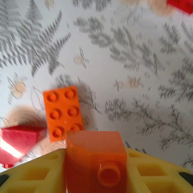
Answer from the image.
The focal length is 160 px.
The scene depth at the orange brick at (95, 146) is 8 cm.
The spot at (27, 67) lies at roughly 16 cm from the camera.
The distance from the camera to the spot at (67, 76) is 17 cm.
From where the picture was taken, the spot at (37, 27) is about 17 cm away.
The orange brick at (95, 146) and the spot at (27, 67) sit about 13 cm from each other.
Between the spot at (56, 124) and the spot at (163, 102), the one more in the foreground is the spot at (56, 124).
The spot at (48, 110) has a depth from the camera of 14 cm.
